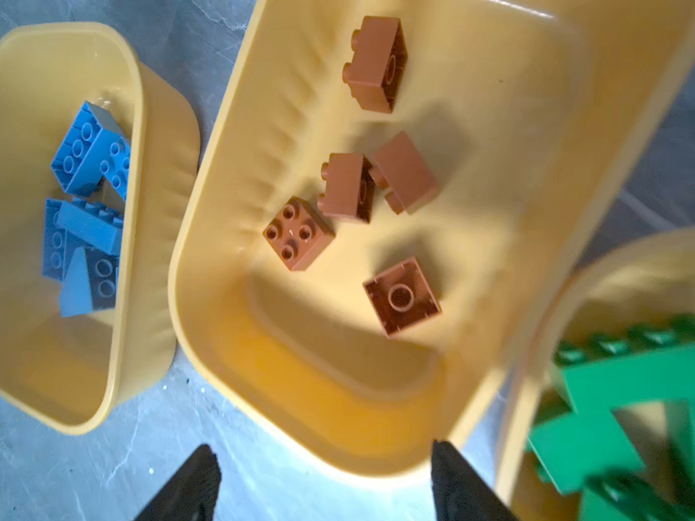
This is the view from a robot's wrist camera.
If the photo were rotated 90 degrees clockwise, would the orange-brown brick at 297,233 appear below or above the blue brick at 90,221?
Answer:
below
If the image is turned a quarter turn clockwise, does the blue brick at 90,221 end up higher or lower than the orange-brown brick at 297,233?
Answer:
higher
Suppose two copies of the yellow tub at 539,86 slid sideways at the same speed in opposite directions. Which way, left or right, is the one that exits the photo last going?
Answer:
left
